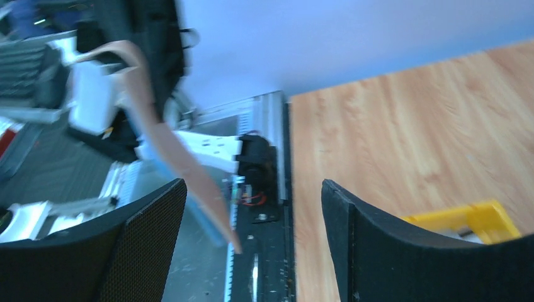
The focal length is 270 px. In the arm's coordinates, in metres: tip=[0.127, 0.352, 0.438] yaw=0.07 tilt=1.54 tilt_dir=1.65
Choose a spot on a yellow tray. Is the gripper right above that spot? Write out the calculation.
Yellow tray: pixel (483, 216)
Where the gripper would land: below the picture
Offset right in the picture ≈ 0.253 m
Offset up in the picture ≈ 0.100 m
Picture right, in the arm's axes = (cos(yaw), sin(yaw)) = (cos(0.07), sin(0.07)) = (0.998, 0.070)
Picture up, in the arm's axes = (-sin(yaw), cos(yaw)) = (-0.070, 0.998)
Move = offset right × picture right + offset up × picture up = 0.253 × (0.998, 0.070) + 0.100 × (-0.070, 0.998) = (0.245, 0.118) m
New position = tip + move = (0.127, 0.352) + (0.245, 0.118) = (0.372, 0.470) m
Distance to move = √(0.245² + 0.118²) = 0.272 m
Lined up (within 0.02 m)? 0.272 ≥ 0.02, so no
